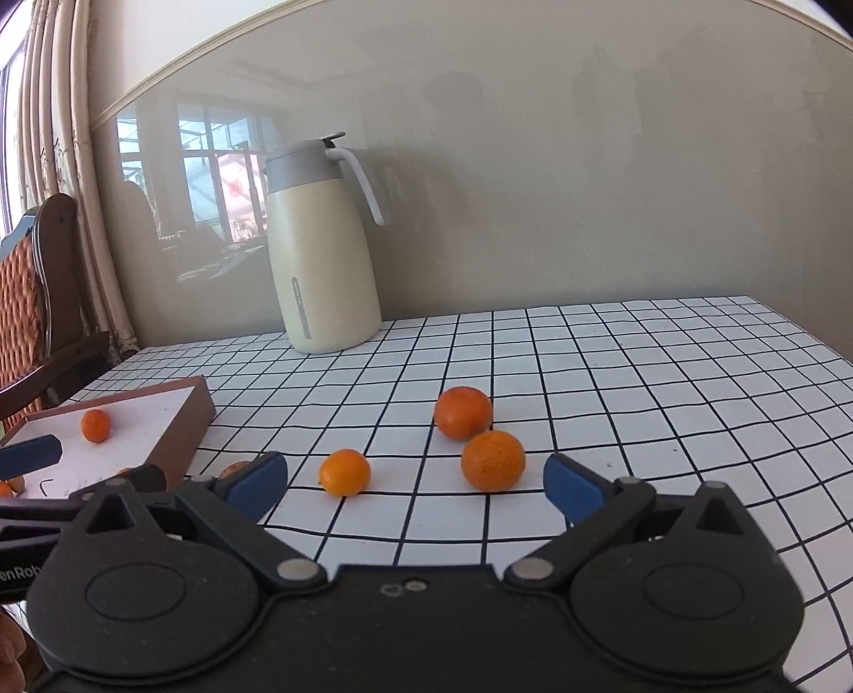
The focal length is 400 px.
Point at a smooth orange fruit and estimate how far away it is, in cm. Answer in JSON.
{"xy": [493, 458], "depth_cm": 22.5}
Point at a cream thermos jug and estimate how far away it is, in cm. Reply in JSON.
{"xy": [315, 232], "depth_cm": 44.9}
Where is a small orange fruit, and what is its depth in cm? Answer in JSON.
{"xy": [96, 422], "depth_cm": 34.0}
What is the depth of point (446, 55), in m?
0.439
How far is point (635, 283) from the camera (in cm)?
51.9
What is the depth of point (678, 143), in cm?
41.9
